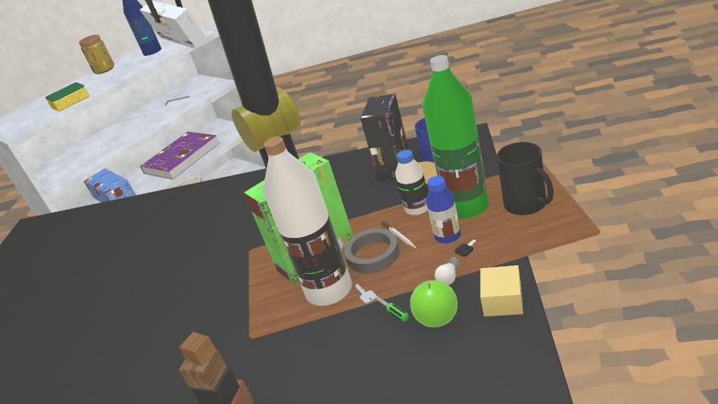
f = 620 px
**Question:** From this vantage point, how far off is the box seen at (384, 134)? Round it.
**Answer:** It's roughly 130 cm from the lens.

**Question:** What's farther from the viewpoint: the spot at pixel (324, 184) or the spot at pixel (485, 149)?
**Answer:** The spot at pixel (485, 149) is deeper.

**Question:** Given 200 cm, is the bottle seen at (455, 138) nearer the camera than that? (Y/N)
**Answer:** Y

